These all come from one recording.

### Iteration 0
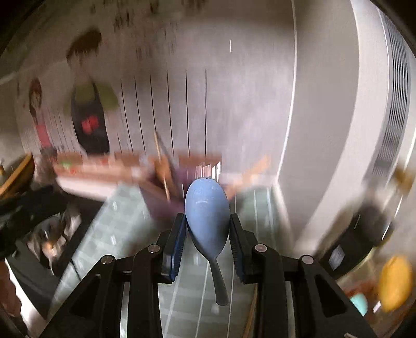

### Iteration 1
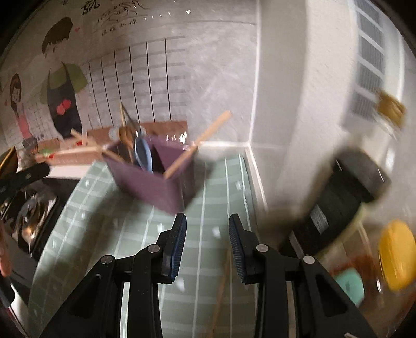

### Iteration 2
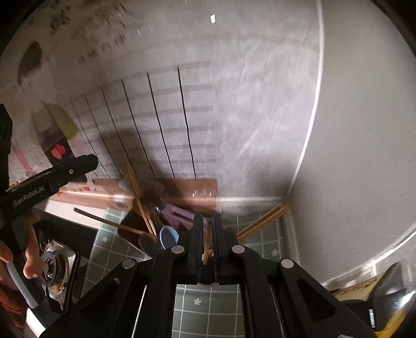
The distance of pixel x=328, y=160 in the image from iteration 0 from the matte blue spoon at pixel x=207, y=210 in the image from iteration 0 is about 18 cm.
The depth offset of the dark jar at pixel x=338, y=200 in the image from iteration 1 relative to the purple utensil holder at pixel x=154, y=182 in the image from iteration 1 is -13 cm.
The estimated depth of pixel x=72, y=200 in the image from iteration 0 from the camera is 40 cm.
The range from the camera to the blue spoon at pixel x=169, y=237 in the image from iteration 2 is 22 cm.
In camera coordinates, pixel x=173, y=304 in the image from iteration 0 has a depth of 21 cm.
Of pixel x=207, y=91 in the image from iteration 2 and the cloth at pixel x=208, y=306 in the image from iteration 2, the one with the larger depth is the cloth at pixel x=208, y=306 in the image from iteration 2.
